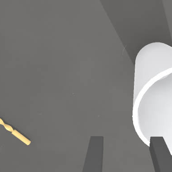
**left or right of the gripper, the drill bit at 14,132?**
left

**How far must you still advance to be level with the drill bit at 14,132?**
0.126 m

